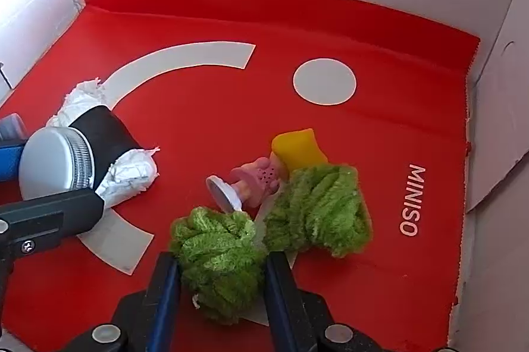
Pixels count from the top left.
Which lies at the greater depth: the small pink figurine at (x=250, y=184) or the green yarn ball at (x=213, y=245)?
The small pink figurine is more distant.

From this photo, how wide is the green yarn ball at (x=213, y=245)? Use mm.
Maybe 26 mm.

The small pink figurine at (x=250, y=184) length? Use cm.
Looks like 3 cm.

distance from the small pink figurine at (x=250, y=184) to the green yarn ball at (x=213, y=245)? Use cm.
My estimate is 3 cm.

